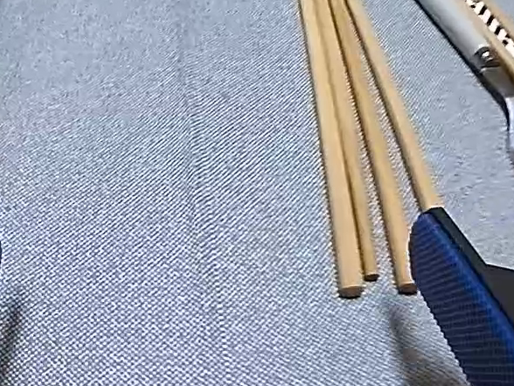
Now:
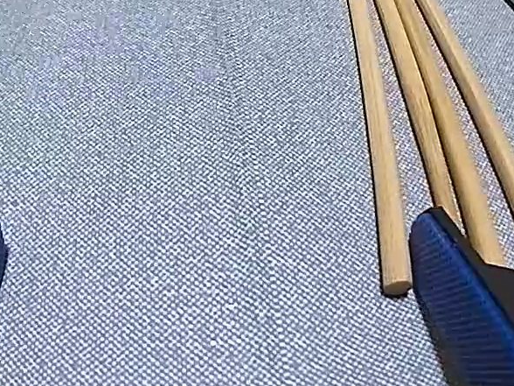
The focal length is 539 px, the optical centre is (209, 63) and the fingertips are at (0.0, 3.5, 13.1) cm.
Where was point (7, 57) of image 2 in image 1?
[3, 90]
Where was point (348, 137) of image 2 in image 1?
[289, 164]
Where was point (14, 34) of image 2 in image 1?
[9, 70]
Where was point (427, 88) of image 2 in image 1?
[362, 123]
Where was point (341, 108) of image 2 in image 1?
[285, 140]
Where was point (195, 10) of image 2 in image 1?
[164, 53]
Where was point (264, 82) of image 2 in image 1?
[219, 117]
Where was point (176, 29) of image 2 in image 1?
[147, 70]
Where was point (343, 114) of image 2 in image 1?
[287, 145]
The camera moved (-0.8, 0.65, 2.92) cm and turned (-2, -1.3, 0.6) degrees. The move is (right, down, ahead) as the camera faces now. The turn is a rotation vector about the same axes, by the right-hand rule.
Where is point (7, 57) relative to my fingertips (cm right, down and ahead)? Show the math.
Match in image 1: (3, 90)
Lens distortion: too large to triangulate
Depth by eye ≈ 16.5 cm
Right of the camera ≈ -6.5 cm
Down from the camera ≈ -0.2 cm
Offset = (right, down, depth) - fingertips = (-6.5, -0.2, 16.5) - (0.0, 3.5, 13.1) = (-6.5, -3.7, 3.4) cm
Between the fingers? no
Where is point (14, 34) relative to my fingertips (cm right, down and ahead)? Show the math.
Match in image 1: (9, 70)
Lens distortion: too large to triangulate
Depth by eye ≈ 17.4 cm
Right of the camera ≈ -6.6 cm
Down from the camera ≈ -1.0 cm
Offset = (right, down, depth) - fingertips = (-6.6, -1.0, 17.4) - (0.0, 3.5, 13.1) = (-6.6, -4.5, 4.3) cm
Between the fingers? no
